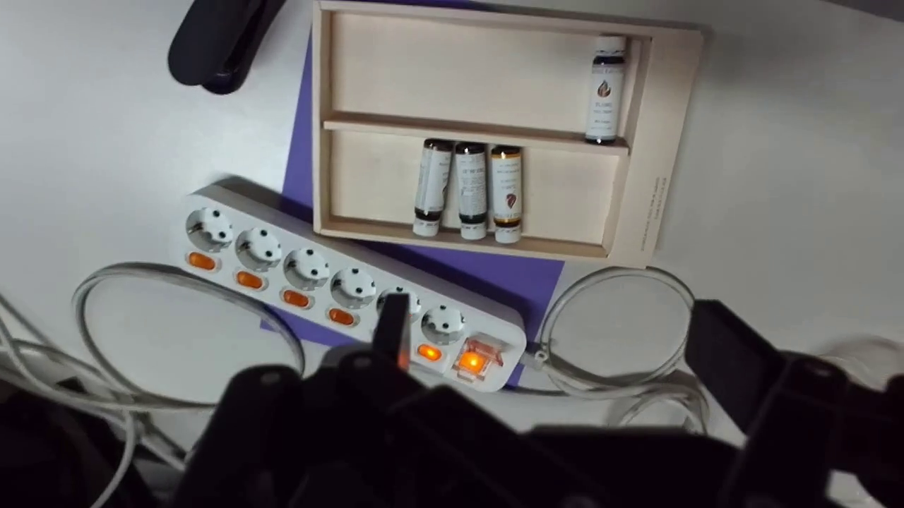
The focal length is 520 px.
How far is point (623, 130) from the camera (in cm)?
43.0
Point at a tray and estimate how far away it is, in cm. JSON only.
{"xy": [668, 135], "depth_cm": 41.1}
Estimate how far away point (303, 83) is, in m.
0.42
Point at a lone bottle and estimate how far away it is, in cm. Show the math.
Location: (604, 99)
Endpoints: (601, 143), (612, 35)
Apparent span = √((612 - 601)² + (143 - 35)²) = 109 px
True span ≈ 8.1 cm
Depth = focal length · true span / apparent span = 520 · 8.1 / 109 = 38.6 cm
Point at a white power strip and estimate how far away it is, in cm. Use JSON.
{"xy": [304, 272], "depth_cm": 45.3}
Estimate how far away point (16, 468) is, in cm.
46.6
